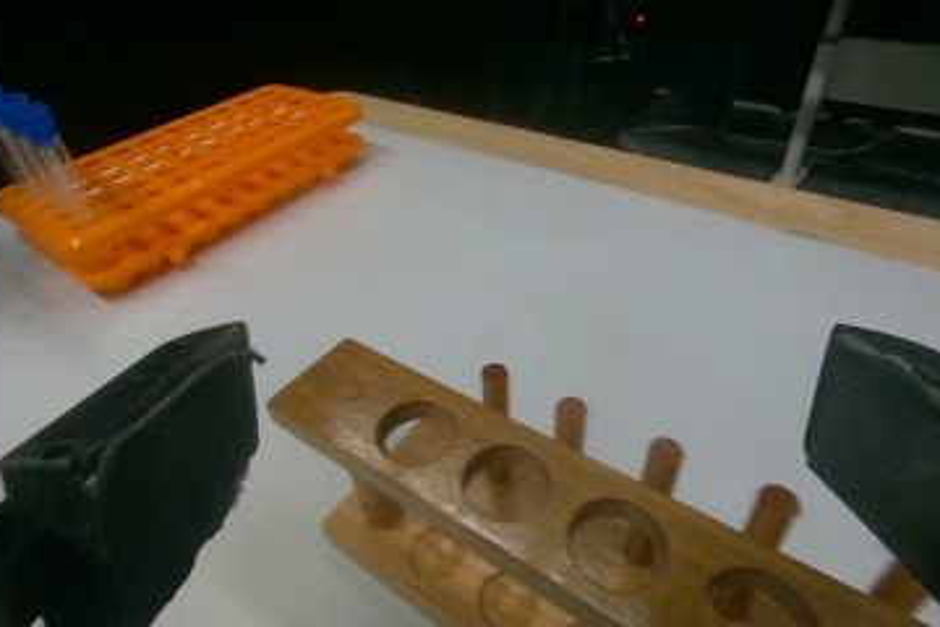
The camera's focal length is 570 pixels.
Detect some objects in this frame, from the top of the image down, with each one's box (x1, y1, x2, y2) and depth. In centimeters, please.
- test tube with blue cap: [8, 102, 89, 217], 29.5 cm
- wooden test tube rack: [269, 340, 919, 627], 13.6 cm

